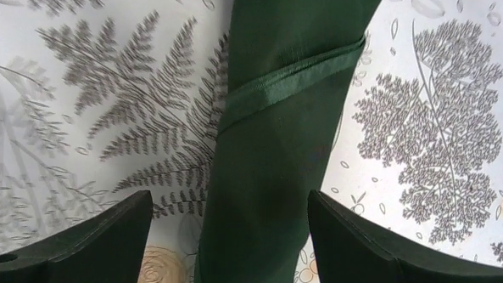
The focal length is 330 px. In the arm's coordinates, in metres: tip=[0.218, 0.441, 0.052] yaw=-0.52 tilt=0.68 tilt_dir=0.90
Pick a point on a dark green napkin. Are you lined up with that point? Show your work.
Dark green napkin: at (305, 3)
Spot straight below the gripper: (228, 198)
Offset right in the image ~ 0.030 m
Offset up in the image ~ 0.082 m
Image right, in the arm's axes = (cos(yaw), sin(yaw)) = (cos(-0.52), sin(-0.52)) = (0.868, -0.497)
Image up, in the arm's axes = (-sin(yaw), cos(yaw)) = (0.497, 0.868)
Move = offset right * image right + offset up * image up = 0.030 * (0.868, -0.497) + 0.082 * (0.497, 0.868) = (0.067, 0.056) m
Target = tip + move = (0.218, 0.441) + (0.067, 0.056) = (0.285, 0.497) m
Distance to move = sqrt(0.067**2 + 0.056**2) = 0.087 m
Lined up (within 0.02 m)? 0.087 >= 0.02, so no
